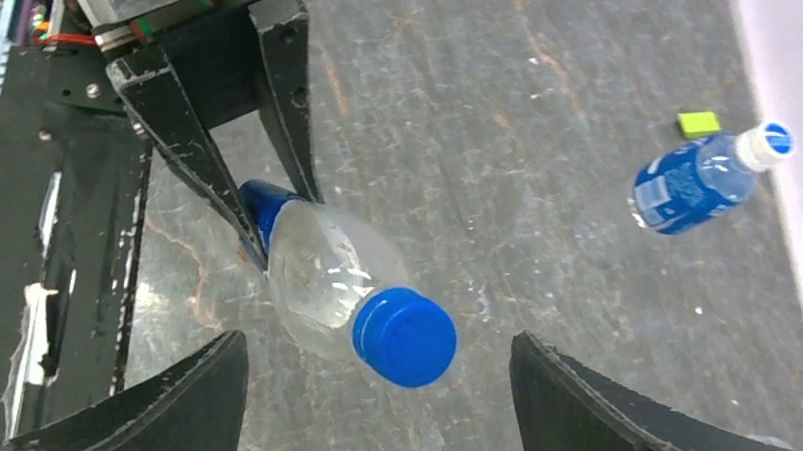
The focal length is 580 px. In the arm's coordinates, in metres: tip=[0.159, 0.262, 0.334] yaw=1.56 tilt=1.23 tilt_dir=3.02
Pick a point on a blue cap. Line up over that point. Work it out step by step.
Blue cap: at (406, 340)
Spot straight below the gripper: (260, 428)
Gap right in the picture ≈ 0.018 m
Gap up in the picture ≈ 0.007 m
Picture right, in the arm's axes = (cos(yaw), sin(yaw)) = (cos(1.56), sin(1.56)) = (0.011, 1.000)
Picture up, in the arm's axes = (-sin(yaw), cos(yaw)) = (-1.000, 0.011)
Move = gap right × picture right + gap up × picture up = 0.018 × (0.011, 1.000) + 0.007 × (-1.000, 0.011) = (-0.007, 0.018) m
Goal = tip + move = (0.159, 0.262) + (-0.007, 0.018) = (0.152, 0.280) m
Distance to move = √((-0.007)² + 0.018²) = 0.019 m
Lined up before the move (within 0.02 m)? 0.019 < 0.02, so yes
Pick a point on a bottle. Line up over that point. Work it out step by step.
Bottle: at (354, 314)
Spot straight below the gripper: (260, 428)
Gap right in the picture ≈ 0.007 m
Gap up in the picture ≈ 0.022 m
Picture right, in the arm's axes = (cos(yaw), sin(yaw)) = (cos(1.56), sin(1.56)) = (0.011, 1.000)
Picture up, in the arm's axes = (-sin(yaw), cos(yaw)) = (-1.000, 0.011)
Move = gap right × picture right + gap up × picture up = 0.007 × (0.011, 1.000) + 0.022 × (-1.000, 0.011) = (-0.022, 0.007) m
Goal = tip + move = (0.159, 0.262) + (-0.022, 0.007) = (0.137, 0.269) m
Distance to move = √((-0.022)² + 0.007²) = 0.023 m
Lined up before the move (within 0.02 m)? 0.023 ≥ 0.02, so no
